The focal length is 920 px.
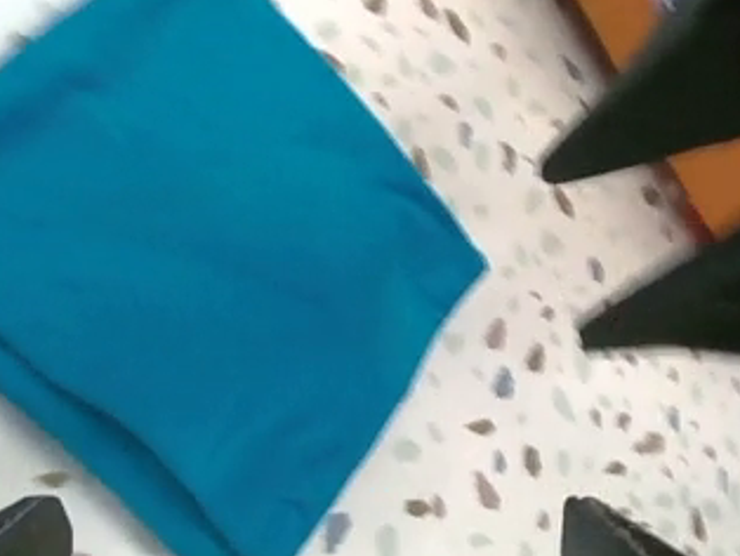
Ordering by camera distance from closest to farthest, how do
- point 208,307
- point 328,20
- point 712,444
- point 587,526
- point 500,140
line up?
point 587,526, point 208,307, point 328,20, point 500,140, point 712,444

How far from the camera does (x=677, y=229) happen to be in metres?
0.632

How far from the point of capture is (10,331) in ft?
1.004

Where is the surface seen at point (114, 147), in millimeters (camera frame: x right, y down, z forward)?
(-98, -49, 356)

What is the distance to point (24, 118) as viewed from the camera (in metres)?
0.336

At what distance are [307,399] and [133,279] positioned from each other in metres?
0.084

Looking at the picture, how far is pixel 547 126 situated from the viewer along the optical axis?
570mm

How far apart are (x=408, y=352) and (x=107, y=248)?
148 millimetres

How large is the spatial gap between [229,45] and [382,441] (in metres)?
0.187

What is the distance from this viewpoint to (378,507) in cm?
39.8

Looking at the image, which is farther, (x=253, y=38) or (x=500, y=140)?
(x=500, y=140)

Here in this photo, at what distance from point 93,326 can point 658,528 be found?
35.3cm

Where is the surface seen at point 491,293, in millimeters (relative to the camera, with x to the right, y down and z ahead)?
(64, 9, 490)

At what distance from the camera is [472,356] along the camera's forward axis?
466 mm

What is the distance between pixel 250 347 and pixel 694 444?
33.5 centimetres

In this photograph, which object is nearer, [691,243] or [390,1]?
[390,1]

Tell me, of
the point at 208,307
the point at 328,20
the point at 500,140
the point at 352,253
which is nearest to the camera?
the point at 208,307

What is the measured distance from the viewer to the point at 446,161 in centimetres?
50.0

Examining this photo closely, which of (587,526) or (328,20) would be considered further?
(328,20)

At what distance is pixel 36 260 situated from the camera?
0.319 metres

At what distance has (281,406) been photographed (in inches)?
13.97

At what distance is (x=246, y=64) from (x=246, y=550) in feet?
0.686

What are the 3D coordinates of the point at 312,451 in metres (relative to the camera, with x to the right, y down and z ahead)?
(-0.023, 0.070, 0.364)
